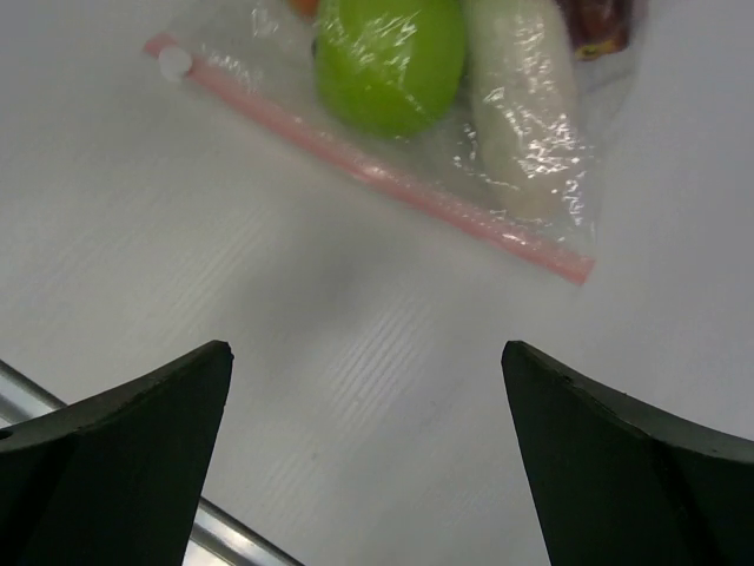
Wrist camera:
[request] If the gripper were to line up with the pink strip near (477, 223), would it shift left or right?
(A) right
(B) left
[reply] (A)
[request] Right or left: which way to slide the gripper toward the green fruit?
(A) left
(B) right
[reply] (B)
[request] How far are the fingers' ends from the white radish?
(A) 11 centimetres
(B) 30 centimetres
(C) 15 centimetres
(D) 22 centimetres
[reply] (C)
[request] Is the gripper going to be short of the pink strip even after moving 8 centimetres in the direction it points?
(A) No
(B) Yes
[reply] (B)
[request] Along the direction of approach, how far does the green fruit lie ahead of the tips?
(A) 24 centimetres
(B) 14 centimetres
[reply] (B)
